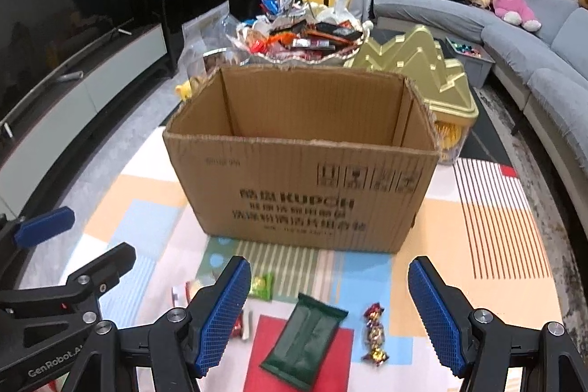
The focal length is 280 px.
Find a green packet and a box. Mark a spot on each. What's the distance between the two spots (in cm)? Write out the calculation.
Green packet: at (304, 342), depth ~ 23.1 cm
Box: at (301, 185), depth ~ 22.9 cm
Difference in the image plane ~ 14.9 cm
Depth difference = 23.1 - 22.9 = 0.2 cm
Distance = sqrt(difference in the image plane**2 + depth difference**2) = sqrt(14.9**2 + 0.2**2) = 14.9 cm
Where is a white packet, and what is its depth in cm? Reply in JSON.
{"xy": [181, 290], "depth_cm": 26.2}
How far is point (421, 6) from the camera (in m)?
1.454
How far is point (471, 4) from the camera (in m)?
1.644
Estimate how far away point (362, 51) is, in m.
0.351
